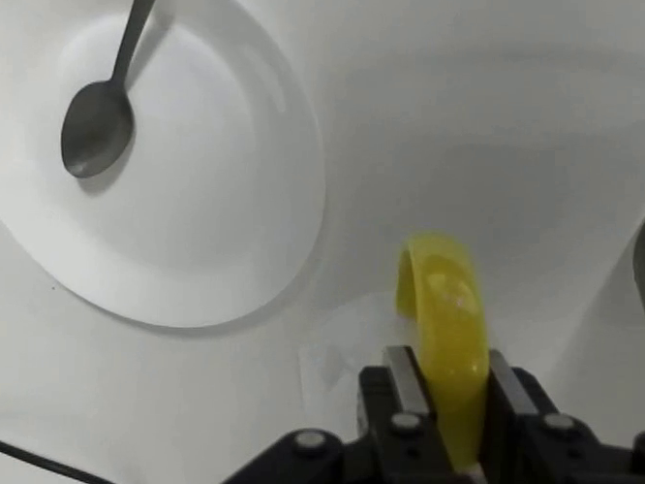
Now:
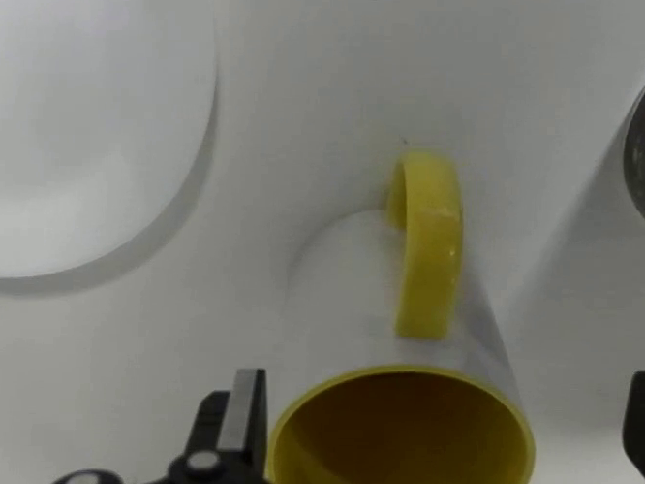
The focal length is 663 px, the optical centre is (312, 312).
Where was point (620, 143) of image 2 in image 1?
[630, 251]
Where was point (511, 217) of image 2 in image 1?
[547, 304]
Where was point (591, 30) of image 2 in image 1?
[601, 175]
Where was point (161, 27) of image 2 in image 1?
[291, 169]
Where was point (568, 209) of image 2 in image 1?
[593, 301]
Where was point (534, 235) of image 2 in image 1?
[565, 318]
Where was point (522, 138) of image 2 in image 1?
[552, 247]
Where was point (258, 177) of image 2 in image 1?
[354, 266]
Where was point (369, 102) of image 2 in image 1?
[436, 218]
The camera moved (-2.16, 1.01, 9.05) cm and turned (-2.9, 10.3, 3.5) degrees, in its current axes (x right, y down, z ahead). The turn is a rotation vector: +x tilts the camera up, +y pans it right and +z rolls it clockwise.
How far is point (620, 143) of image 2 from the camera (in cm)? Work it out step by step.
Same point in image 1: (630, 251)
Lens distortion: small
Without the rotation = (630, 251) rotated by (2.9, -10.3, -3.5) degrees = (490, 207)
Parallax in x = 490 − 620 = -130 px
Pixels from centre = 490 − 312 = 178 px
Depth = (focal length × move right − pixels from centre × move ahead) / parallax = (663 × (-2.16) − 178 × 9.05) / (-130) = (-1432.08 − 1610.9) / (-130) = -3042.98 / (-130) = 23.4 cm
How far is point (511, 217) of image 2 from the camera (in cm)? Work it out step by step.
Same point in image 1: (547, 304)
Lens distortion: small
Without the rotation = (547, 304) rotated by (2.9, -10.3, -3.5) degrees = (418, 261)
Parallax in x = 418 − 511 = -93 px
Pixels from centre = 418 − 312 = 106 px
Depth = (focal length × move right − pixels from centre × move ahead) / parallax = (663 × (-2.16) − 106 × 9.05) / (-93) = (-1432.08 − 959.3) / (-93) = -2391.38 / (-93) = 25.7 cm
